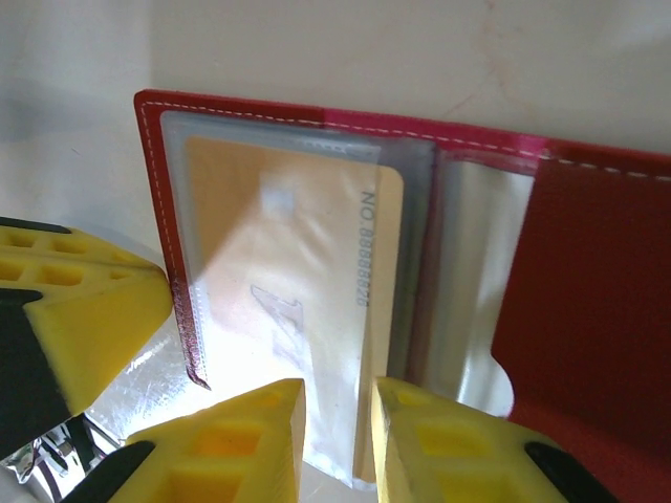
distance from camera to the orange-tan credit card @ (284,252)? Use a full sentence. From the lens, the orange-tan credit card @ (284,252) is about 4.1 inches away.
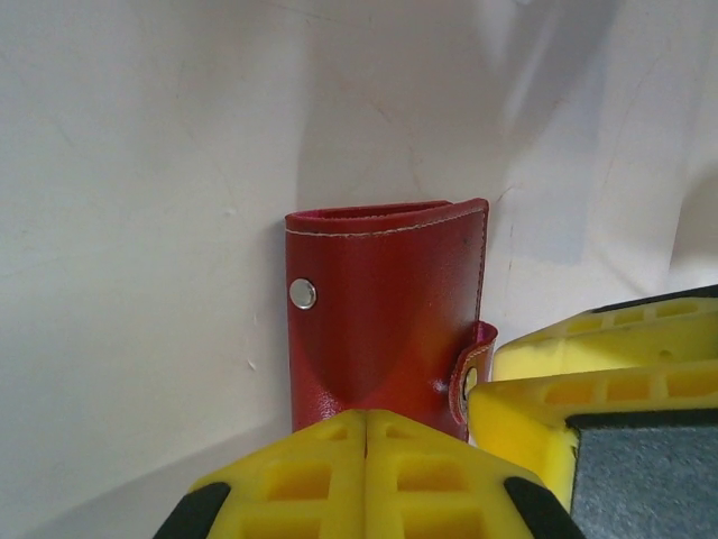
distance from camera to point (435,248)? Use a full sentence. From the lens, point (435,248) is about 4.4 inches away.
